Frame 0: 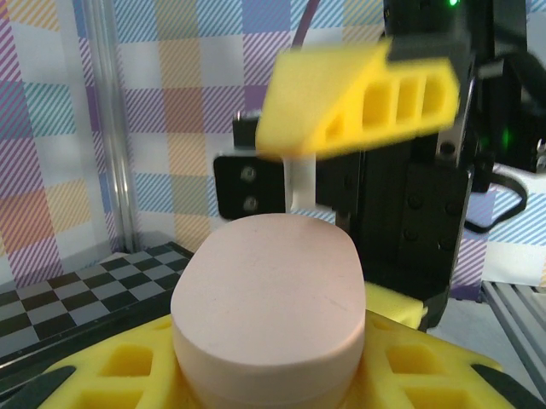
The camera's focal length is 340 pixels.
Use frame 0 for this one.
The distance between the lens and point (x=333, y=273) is 7.1 centimetres.
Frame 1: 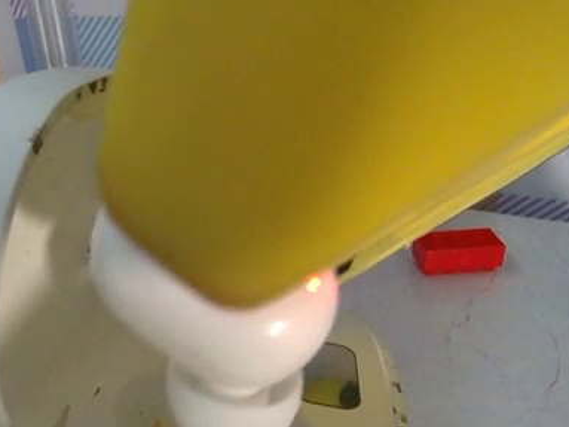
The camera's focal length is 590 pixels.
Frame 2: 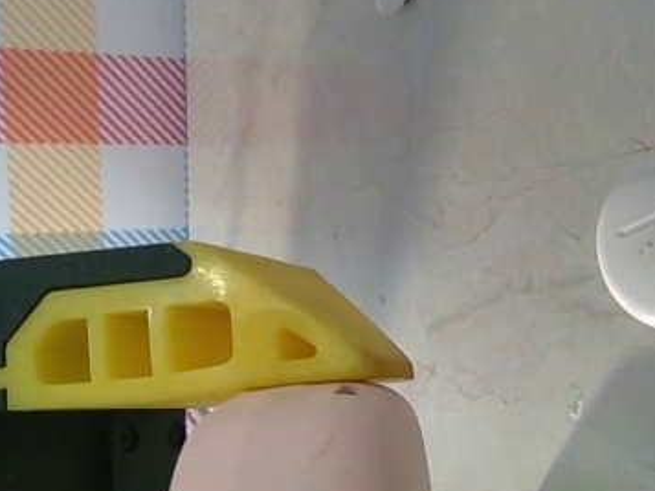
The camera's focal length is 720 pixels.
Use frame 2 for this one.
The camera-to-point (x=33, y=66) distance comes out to 68.3 centimetres.
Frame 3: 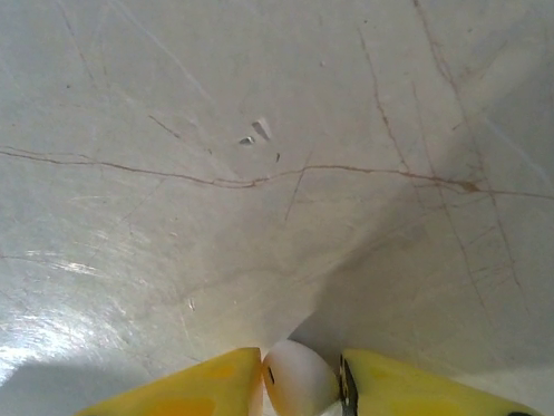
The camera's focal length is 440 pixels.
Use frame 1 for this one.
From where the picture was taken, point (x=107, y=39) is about 74.0 centimetres away.
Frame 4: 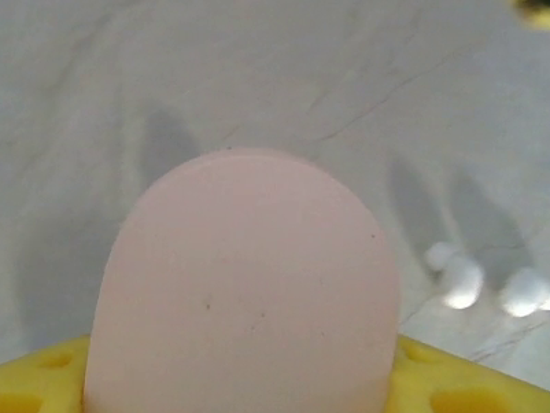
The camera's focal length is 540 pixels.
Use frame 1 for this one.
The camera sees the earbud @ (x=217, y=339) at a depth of 4.2 centimetres.
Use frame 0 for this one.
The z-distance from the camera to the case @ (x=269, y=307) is 6.1 centimetres.
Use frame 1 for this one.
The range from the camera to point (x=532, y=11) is 2.9 centimetres.
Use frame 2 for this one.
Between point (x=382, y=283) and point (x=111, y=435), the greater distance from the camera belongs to point (x=382, y=283).
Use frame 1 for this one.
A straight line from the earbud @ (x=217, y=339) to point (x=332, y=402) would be 3.3 centimetres long.
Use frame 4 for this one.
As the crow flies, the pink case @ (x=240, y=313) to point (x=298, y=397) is 1.3 centimetres.
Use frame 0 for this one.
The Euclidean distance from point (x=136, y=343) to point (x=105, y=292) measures 47.6 centimetres.
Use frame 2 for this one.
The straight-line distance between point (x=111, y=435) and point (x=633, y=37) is 19.1 centimetres.
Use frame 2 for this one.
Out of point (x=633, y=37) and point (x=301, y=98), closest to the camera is point (x=633, y=37).
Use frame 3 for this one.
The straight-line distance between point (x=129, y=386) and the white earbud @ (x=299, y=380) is 5.8 centimetres.
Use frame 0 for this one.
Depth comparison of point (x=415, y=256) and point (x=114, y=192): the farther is point (x=114, y=192).
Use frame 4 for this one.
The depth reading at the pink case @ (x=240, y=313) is 6.8 centimetres.
